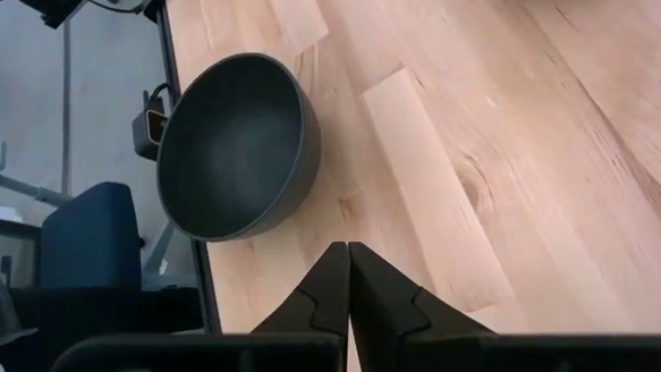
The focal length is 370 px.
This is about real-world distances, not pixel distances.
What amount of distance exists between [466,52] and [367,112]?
0.286 feet

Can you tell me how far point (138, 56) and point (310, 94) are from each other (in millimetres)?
2345

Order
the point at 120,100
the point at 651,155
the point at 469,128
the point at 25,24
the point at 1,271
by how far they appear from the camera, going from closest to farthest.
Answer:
the point at 651,155
the point at 469,128
the point at 1,271
the point at 120,100
the point at 25,24

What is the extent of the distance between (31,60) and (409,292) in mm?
4155

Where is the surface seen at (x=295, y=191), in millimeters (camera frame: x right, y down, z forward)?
(-25, 4, 256)

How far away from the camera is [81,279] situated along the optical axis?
1.08 metres

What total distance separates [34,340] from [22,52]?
12.446ft

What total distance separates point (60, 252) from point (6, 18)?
397.3 cm

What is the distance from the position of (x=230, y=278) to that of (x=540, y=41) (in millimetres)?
315

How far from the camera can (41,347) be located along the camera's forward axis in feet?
2.00

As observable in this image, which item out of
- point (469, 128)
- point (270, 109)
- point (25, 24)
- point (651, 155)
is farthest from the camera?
point (25, 24)

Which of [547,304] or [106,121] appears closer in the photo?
[547,304]

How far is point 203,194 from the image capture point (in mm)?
326

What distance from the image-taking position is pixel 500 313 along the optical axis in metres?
0.23

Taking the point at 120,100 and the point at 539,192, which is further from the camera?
the point at 120,100

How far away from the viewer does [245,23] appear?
1.386 ft

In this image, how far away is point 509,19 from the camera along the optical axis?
0.27 meters

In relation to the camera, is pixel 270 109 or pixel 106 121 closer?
pixel 270 109

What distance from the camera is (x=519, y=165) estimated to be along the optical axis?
24.7 centimetres

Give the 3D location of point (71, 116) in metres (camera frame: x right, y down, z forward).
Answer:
(-1.808, -0.488, 2.498)

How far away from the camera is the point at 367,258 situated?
0.09 meters

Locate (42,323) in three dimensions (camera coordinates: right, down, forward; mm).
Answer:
(-521, 249, 635)

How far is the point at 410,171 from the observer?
0.28 m
